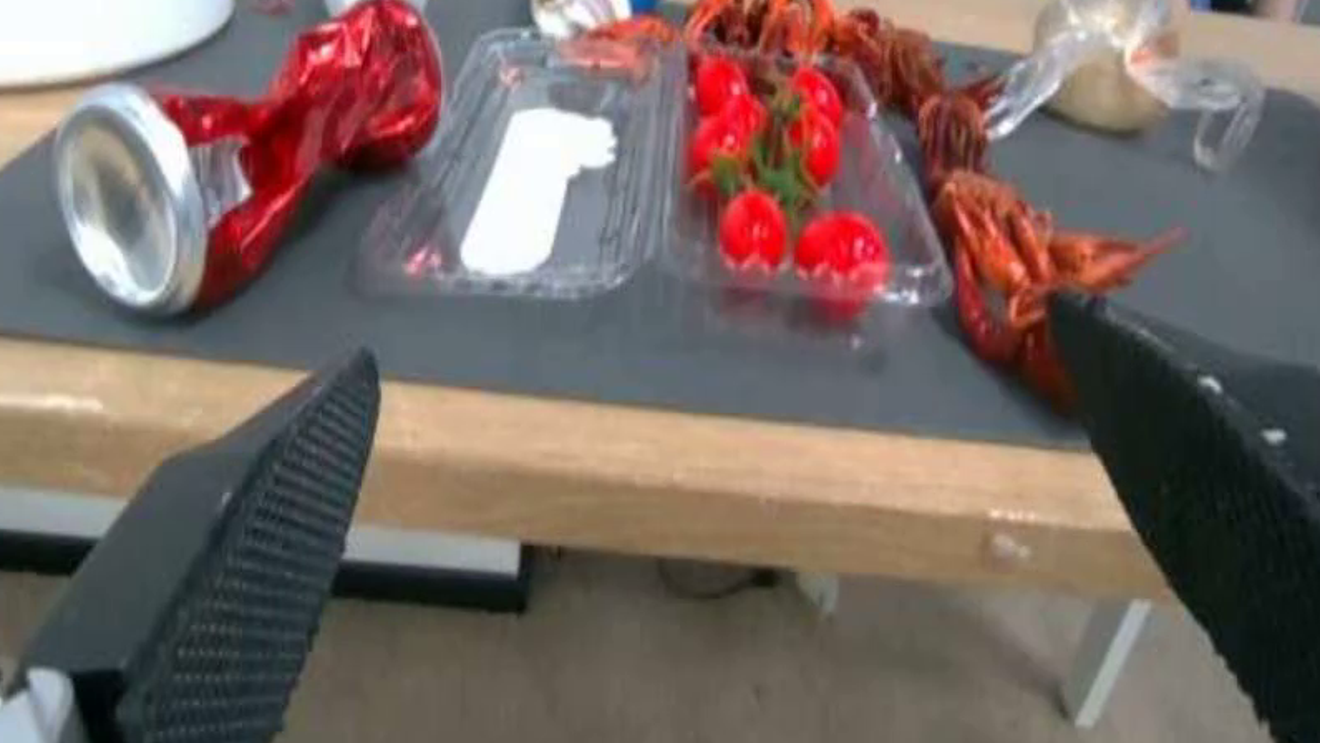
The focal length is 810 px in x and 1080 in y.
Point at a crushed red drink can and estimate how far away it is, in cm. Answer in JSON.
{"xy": [178, 186], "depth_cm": 24.1}
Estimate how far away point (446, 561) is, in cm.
115.1
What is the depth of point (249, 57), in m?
0.438
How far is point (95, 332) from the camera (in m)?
0.263
